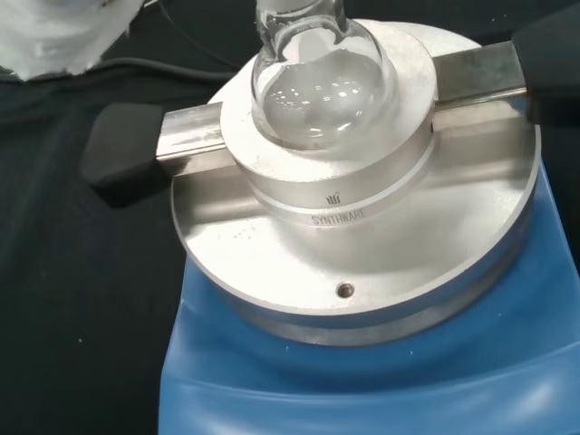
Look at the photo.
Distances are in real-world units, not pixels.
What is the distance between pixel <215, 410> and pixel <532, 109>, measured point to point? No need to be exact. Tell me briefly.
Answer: Going straight from pixel <215, 410> to pixel <532, 109> covers 6 in.
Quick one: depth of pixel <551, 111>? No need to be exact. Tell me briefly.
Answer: From the lens, pixel <551, 111> is about 7 in away.
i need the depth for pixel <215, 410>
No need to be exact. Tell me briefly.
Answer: The distance between the lens and pixel <215, 410> is 8 in.
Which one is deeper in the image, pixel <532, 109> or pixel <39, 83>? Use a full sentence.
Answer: When pixel <39, 83> and pixel <532, 109> are compared by camera distance, the farther is pixel <39, 83>.
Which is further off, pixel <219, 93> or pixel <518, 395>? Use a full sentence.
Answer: When pixel <219, 93> and pixel <518, 395> are compared by camera distance, the farther is pixel <219, 93>.
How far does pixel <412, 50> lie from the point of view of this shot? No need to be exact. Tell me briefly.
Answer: The range from the camera to pixel <412, 50> is 8 in.
